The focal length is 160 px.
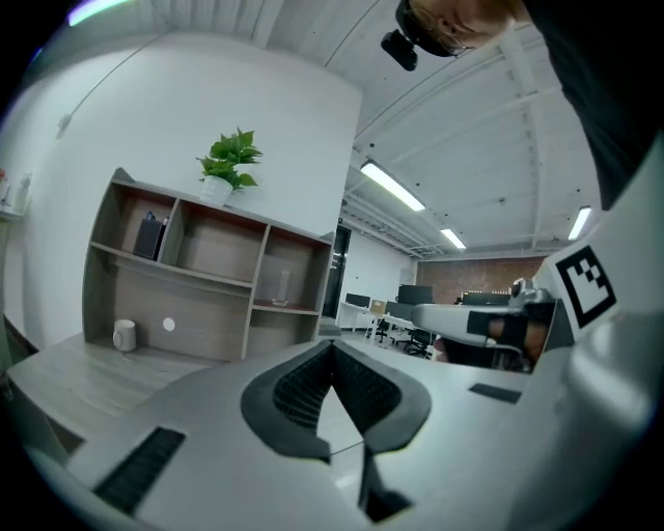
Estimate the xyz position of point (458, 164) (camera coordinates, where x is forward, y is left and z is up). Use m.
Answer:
(1.475, -1.630, 1.297)

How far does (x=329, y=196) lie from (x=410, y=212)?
275.6cm

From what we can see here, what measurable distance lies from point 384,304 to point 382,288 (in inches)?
73.98

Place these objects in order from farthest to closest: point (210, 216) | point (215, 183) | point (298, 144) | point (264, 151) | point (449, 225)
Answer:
point (449, 225)
point (298, 144)
point (264, 151)
point (210, 216)
point (215, 183)

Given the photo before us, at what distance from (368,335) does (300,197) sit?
3809 millimetres

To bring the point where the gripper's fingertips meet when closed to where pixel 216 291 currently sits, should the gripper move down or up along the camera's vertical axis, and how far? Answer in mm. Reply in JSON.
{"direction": "down", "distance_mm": 46}

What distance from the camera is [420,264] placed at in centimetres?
507.7

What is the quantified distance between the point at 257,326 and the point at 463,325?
64.8cm

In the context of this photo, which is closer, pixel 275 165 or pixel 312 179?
pixel 275 165

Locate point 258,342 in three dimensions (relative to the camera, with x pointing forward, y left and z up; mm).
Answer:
(564, 295, -318)

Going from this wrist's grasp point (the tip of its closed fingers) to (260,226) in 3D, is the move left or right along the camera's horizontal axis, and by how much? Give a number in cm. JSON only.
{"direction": "left", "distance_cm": 25.6}

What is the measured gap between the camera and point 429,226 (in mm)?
3238

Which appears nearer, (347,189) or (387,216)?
(347,189)

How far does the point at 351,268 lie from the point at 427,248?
2.572 m

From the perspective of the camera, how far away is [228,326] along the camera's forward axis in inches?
20.22

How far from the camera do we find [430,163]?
1640 millimetres

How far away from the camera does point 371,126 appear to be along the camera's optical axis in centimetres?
137.5

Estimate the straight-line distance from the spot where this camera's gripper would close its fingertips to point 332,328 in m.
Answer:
3.580

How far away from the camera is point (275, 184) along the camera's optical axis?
61.7 cm

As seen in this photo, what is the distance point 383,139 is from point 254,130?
162.6 cm

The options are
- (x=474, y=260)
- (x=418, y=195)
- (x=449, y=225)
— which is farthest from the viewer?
(x=474, y=260)

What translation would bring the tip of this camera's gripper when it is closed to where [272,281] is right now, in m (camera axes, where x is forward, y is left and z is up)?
(0.500, 0.247, -0.015)

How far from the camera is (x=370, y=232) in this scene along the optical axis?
12.590 ft

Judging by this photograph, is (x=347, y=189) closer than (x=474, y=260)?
Yes

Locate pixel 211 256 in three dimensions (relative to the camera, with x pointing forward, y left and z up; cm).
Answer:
(49.5, 44.4, 3.0)

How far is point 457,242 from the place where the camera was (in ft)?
9.596

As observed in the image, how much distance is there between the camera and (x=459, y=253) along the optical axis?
3978 millimetres
